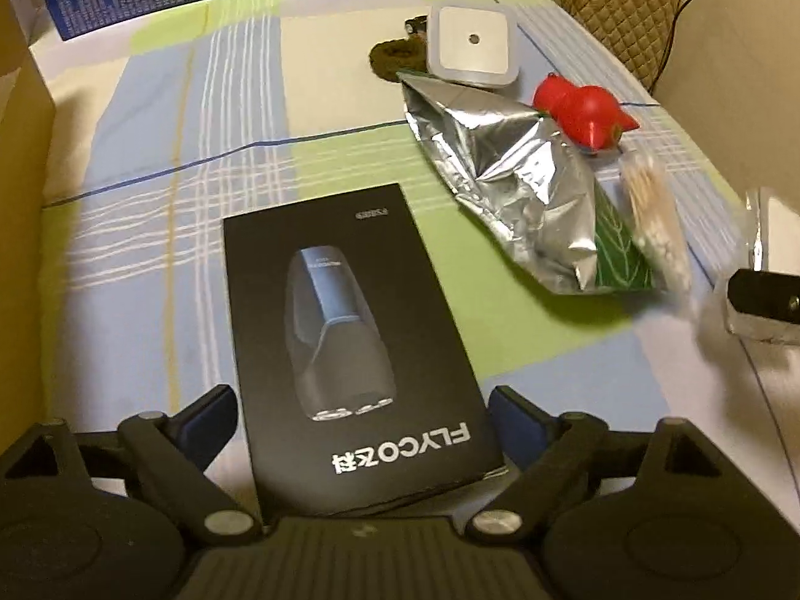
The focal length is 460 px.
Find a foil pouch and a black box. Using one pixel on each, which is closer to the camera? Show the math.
Foil pouch: at (507, 162), depth ≈ 22.6 cm
Black box: at (364, 411), depth ≈ 13.1 cm
Comparison: 13.1 < 22.6
Closer: black box
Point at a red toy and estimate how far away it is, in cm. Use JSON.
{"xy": [589, 115], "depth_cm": 24.5}
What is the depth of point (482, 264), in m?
0.23
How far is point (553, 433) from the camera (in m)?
0.09
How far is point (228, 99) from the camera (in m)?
0.30
